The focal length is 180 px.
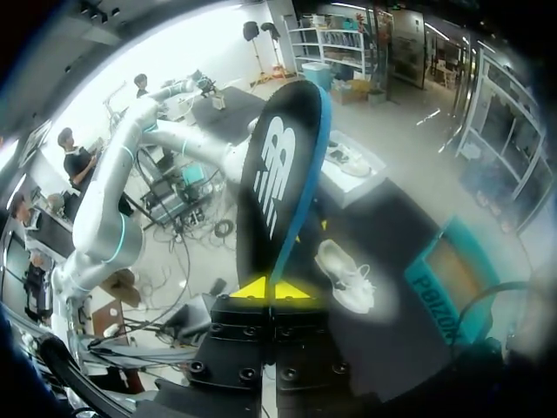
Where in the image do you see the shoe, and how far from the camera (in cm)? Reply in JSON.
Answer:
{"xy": [345, 274], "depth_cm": 50.4}

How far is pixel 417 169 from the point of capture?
1680mm

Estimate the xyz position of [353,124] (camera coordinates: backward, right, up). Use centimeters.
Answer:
(-235.0, 121.9, 130.9)

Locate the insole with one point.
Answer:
(274,174)

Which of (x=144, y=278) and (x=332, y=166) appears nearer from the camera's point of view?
(x=332, y=166)

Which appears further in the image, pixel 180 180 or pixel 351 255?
pixel 180 180

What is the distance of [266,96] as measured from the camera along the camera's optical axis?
348.6 centimetres

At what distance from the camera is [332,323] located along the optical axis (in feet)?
1.665

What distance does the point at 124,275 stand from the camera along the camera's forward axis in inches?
57.67

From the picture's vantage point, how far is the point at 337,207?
0.749 metres

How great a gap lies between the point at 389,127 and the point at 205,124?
8.331 feet

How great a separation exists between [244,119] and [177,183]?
1.210m

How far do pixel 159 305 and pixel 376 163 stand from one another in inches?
83.29

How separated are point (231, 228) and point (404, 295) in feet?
5.059

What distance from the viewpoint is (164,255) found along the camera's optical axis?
174.1cm

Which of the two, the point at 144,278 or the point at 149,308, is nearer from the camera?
the point at 149,308

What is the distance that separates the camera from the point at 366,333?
0.452 m

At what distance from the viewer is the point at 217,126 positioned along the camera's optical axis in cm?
145.0

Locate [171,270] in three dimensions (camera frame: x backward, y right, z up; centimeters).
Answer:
(-162.2, -103.9, -61.0)
